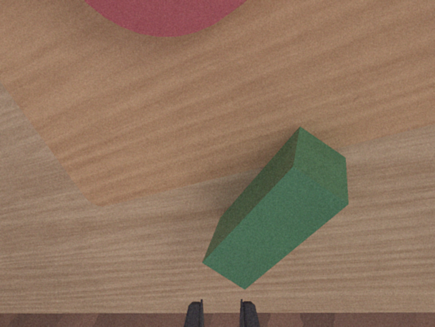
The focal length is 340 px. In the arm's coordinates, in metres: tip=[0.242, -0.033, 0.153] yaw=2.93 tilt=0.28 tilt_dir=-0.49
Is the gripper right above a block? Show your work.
Block: pixel (279, 209)
Where the gripper would land: (270, 147)
Gap right in the picture ≈ 0.012 m
Gap up in the picture ≈ -0.011 m
Picture right, in the arm's axes = (cos(yaw), sin(yaw)) = (cos(2.93), sin(2.93)) = (-0.978, 0.210)
Picture up, in the arm's axes = (-sin(yaw), cos(yaw)) = (-0.210, -0.978)
Move = gap right · picture right + gap up · picture up = 0.012 · (-0.978, 0.210) + (-0.011) · (-0.210, -0.978) = (-0.009, 0.013) m
New position = tip + move = (0.242, -0.033) + (-0.009, 0.013) = (0.233, -0.020) m
Distance to move = √((-0.009)² + 0.013²) = 0.016 m
Lined up (within 0.02 m)? 0.016 < 0.02, so yes
